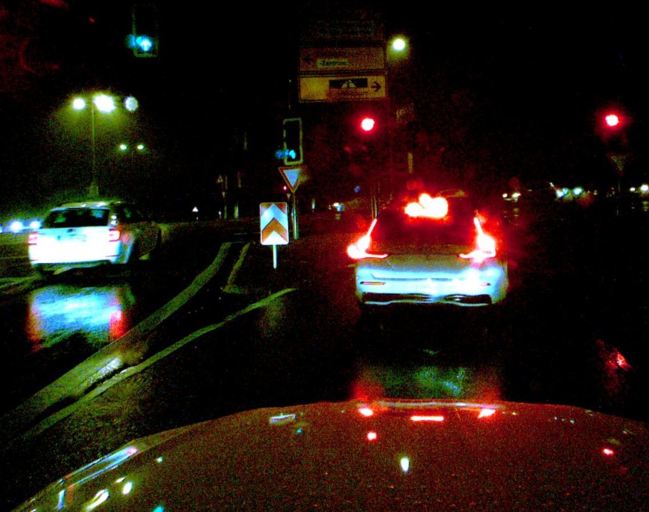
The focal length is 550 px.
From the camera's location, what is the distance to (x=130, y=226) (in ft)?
39.3

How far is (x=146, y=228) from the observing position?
13253 mm

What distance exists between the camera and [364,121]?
3707cm

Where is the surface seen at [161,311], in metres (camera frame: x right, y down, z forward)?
(-2.06, 0.68, 7.72)

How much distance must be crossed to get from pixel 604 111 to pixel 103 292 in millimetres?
14785

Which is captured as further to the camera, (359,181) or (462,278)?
(359,181)

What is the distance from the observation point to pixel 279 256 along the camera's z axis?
12328 mm

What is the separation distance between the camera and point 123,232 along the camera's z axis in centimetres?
1151

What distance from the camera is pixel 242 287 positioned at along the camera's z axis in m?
8.87

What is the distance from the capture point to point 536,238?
14.7 m

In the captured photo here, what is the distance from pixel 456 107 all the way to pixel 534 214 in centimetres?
2834

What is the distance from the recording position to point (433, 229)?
20.8 ft

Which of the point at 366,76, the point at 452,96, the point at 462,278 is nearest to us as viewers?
the point at 462,278

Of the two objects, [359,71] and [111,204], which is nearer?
[111,204]

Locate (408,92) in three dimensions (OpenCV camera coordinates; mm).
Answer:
(2383, -4528, 15071)

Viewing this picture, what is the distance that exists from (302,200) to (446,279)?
480cm

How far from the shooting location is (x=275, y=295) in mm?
8391

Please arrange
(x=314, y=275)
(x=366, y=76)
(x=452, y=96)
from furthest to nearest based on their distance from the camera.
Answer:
(x=452, y=96)
(x=366, y=76)
(x=314, y=275)

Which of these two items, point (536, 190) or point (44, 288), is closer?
point (44, 288)

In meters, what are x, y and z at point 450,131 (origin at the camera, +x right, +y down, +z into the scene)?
(11.59, -11.16, 48.93)

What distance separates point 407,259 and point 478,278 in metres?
0.79

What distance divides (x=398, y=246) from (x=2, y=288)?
24.6 ft

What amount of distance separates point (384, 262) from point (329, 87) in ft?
33.4
